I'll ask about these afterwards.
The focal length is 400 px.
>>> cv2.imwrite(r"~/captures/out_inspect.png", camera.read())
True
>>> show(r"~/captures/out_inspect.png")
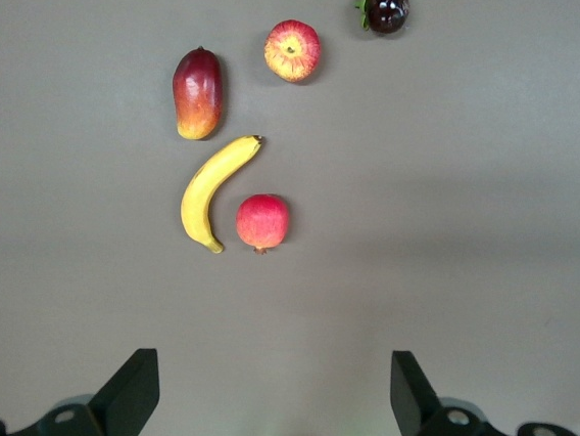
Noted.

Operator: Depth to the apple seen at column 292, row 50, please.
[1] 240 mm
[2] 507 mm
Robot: [2] 507 mm
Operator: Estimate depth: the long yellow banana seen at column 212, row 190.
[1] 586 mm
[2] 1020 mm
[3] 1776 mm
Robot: [1] 586 mm
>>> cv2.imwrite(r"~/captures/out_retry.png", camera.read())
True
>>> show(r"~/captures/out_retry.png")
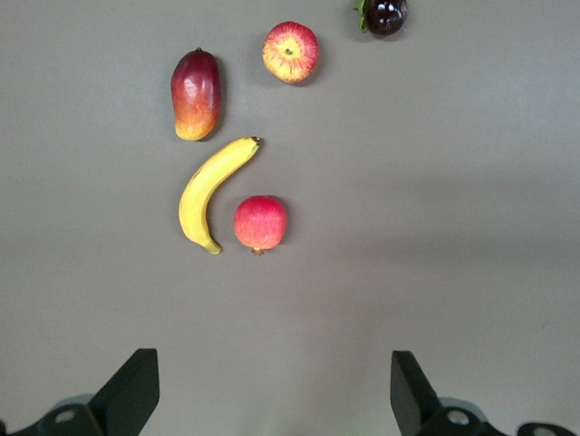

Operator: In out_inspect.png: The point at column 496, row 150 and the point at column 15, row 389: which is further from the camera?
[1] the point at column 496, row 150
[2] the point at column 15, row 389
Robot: [2] the point at column 15, row 389
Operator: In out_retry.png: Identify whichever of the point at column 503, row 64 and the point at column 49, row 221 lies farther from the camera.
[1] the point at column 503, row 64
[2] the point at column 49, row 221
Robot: [2] the point at column 49, row 221
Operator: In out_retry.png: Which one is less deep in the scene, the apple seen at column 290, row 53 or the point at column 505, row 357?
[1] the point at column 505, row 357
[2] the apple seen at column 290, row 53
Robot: [2] the apple seen at column 290, row 53
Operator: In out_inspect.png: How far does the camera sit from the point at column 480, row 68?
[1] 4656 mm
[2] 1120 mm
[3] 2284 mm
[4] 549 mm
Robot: [4] 549 mm
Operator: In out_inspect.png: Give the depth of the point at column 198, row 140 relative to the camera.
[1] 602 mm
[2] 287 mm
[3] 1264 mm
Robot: [1] 602 mm
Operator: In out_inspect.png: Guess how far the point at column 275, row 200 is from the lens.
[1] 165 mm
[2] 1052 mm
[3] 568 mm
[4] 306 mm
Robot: [3] 568 mm
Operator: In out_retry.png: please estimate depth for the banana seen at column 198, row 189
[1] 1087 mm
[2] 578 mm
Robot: [2] 578 mm
